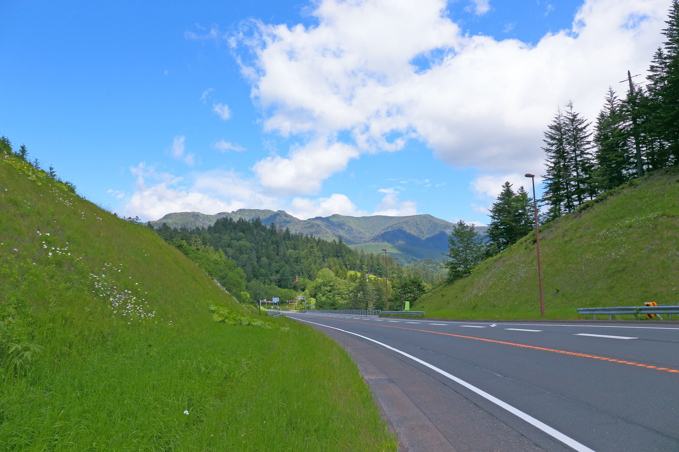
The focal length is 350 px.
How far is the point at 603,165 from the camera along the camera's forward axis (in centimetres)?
4316

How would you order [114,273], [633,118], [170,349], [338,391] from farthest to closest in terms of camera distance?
[633,118], [114,273], [170,349], [338,391]

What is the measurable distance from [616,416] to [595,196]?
50095 mm

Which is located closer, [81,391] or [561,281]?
[81,391]

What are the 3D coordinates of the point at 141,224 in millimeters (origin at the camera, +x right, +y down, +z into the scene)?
(-13195, -130, 23438)

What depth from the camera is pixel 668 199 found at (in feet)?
97.2

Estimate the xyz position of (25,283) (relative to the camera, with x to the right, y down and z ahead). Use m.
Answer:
(-6.28, 1.15, 7.02)

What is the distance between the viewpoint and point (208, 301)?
1791 centimetres

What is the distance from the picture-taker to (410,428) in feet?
15.4

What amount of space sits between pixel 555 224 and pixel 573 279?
14.8 metres

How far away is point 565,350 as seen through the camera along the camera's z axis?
30.0ft

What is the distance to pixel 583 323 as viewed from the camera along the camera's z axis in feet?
56.9

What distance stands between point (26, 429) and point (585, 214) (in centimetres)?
4540

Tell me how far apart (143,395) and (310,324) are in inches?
1255

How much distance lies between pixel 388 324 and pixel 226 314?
623 inches

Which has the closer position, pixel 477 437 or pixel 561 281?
pixel 477 437

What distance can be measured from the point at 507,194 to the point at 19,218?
59.0m

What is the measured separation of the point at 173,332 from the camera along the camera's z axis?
997 cm

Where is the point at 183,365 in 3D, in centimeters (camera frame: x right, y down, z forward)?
(-287, 257, 644)

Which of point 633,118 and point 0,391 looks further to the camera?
point 633,118

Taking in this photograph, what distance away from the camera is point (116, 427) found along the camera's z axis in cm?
376

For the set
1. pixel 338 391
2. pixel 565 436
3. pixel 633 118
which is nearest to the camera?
pixel 565 436

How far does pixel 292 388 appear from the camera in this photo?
18.9 feet
